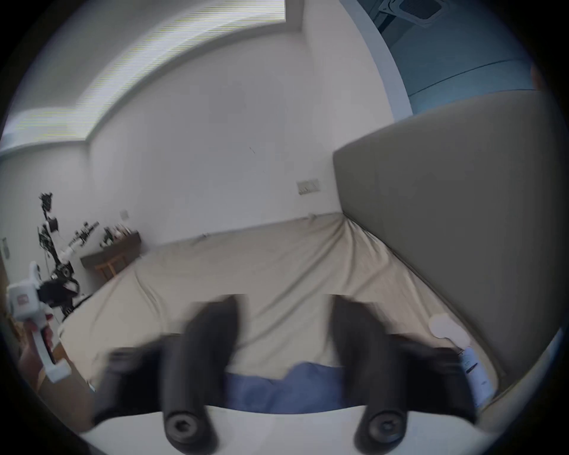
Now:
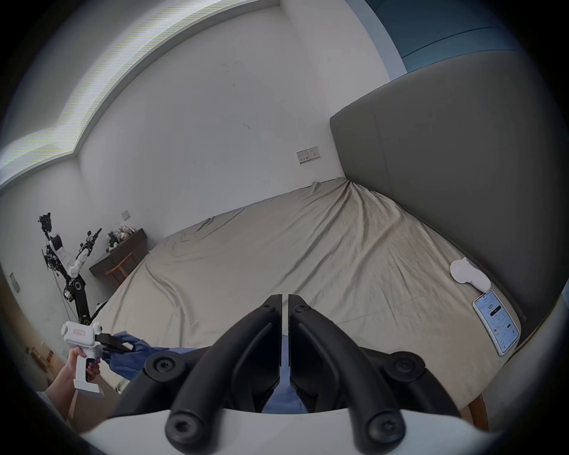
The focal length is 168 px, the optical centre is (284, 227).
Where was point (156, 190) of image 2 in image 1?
[157, 198]
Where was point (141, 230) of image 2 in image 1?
[137, 233]
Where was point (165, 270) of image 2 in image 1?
[153, 280]
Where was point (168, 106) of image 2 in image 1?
[181, 117]
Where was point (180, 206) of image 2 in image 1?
[178, 218]
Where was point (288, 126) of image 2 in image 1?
[292, 155]
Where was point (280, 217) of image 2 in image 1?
[271, 246]
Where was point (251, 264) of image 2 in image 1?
[234, 291]
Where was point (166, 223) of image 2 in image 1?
[162, 232]
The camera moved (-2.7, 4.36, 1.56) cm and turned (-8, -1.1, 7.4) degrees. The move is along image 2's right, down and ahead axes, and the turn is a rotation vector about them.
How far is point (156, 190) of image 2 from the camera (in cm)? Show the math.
Match in image 1: (157, 198)
Lens distortion: too large to triangulate
Depth by eye ≈ 139.3 cm
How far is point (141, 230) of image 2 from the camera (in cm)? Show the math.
Match in image 1: (137, 233)
Lens distortion: too large to triangulate
Depth by eye ≈ 156.3 cm
